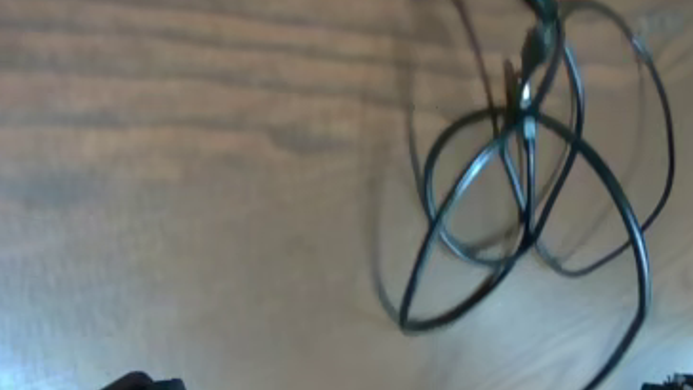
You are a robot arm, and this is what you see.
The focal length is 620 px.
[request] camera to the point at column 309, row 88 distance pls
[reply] Depth: 23.2 cm.
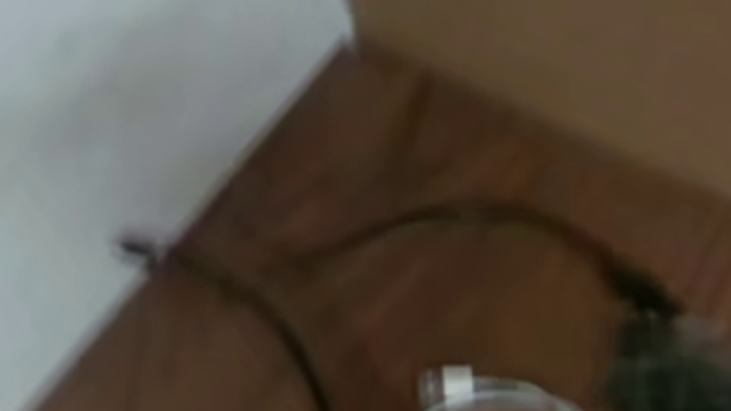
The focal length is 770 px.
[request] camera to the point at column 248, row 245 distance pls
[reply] Depth: 46.2 cm.
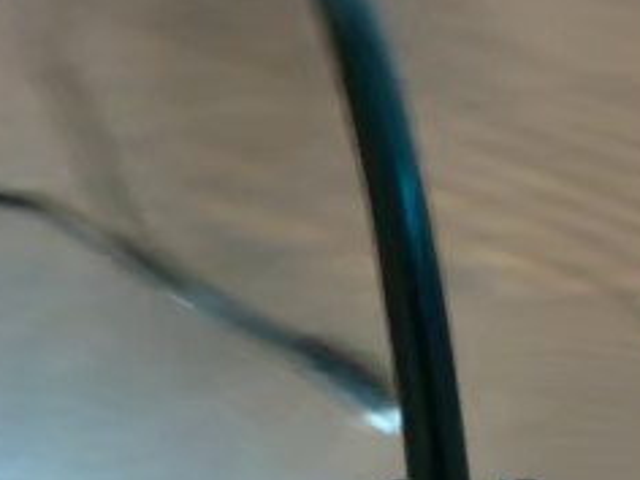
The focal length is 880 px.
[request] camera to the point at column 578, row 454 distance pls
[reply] Depth: 35.2 cm.
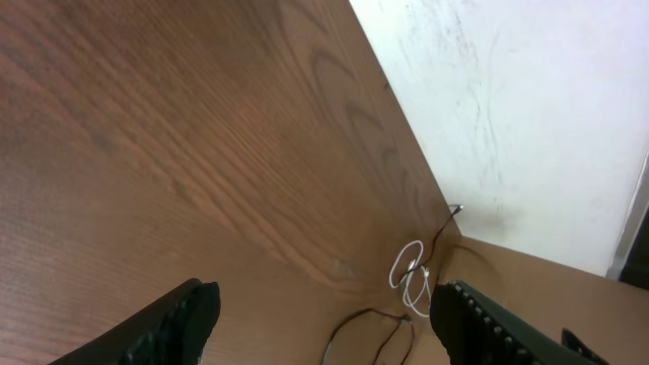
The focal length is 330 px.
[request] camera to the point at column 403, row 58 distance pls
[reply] Depth: 51.2 cm.
